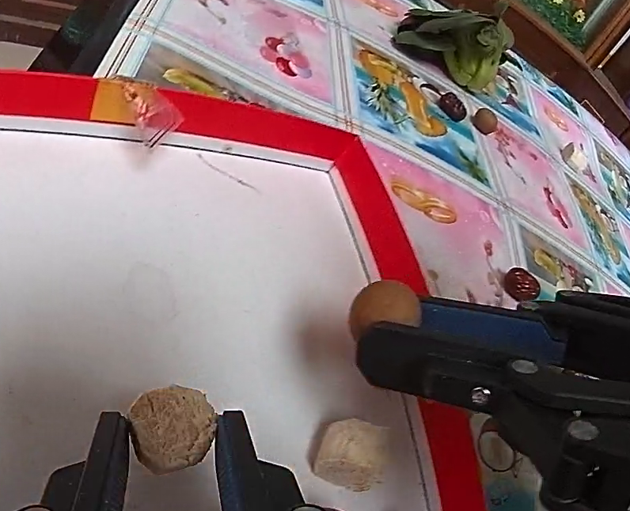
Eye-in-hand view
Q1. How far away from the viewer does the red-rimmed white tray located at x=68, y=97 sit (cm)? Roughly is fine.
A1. ~17 cm

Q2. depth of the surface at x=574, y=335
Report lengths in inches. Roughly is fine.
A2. ~6 in

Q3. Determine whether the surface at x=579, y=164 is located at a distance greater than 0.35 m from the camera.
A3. yep

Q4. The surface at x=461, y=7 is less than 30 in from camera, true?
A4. nope

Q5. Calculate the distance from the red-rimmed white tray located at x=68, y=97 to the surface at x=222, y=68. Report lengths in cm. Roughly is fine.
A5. ~12 cm

